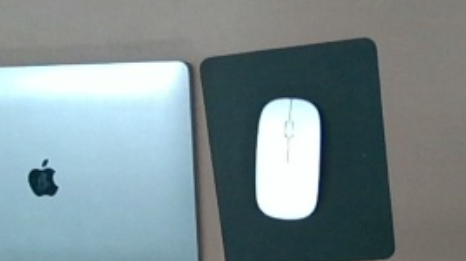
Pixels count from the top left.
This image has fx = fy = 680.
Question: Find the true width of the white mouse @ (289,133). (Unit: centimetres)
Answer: 6 cm

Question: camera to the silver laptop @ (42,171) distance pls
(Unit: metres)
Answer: 0.66 m

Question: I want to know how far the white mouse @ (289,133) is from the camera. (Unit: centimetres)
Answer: 62 cm

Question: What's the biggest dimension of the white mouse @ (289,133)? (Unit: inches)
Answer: 4 in

